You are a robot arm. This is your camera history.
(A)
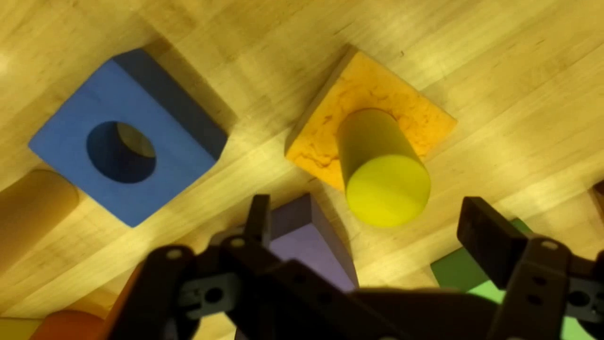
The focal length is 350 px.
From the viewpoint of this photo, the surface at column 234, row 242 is 11.3 cm away.
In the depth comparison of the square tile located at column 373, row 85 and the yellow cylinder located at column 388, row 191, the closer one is the yellow cylinder.
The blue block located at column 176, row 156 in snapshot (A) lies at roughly 19.1 cm from the camera.
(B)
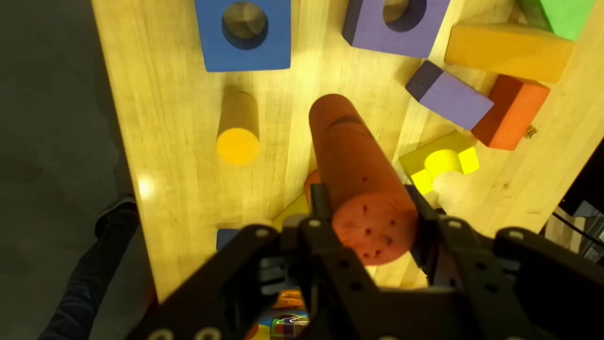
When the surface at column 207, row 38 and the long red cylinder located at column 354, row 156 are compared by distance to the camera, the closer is the long red cylinder located at column 354, row 156.
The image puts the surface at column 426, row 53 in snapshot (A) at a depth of 20.2 cm.
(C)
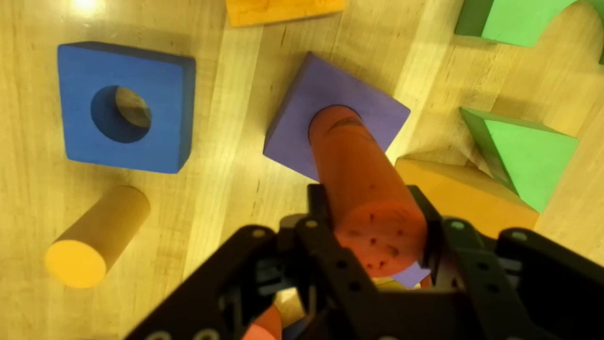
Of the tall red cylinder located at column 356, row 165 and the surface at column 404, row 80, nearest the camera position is the tall red cylinder located at column 356, row 165.
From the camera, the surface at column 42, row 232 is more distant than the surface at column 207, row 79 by 4.4 cm.
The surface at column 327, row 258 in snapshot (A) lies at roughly 22.3 cm from the camera.
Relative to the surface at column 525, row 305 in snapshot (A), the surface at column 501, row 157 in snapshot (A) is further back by 15.2 cm.
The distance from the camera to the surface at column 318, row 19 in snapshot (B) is 32.1 cm.
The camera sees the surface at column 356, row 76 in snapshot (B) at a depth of 35.9 cm.
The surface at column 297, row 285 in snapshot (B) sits 12.1 cm from the camera.
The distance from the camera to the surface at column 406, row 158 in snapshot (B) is 42.2 cm.
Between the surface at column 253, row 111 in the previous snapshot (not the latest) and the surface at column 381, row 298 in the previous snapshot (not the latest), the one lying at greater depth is the surface at column 253, row 111 in the previous snapshot (not the latest).
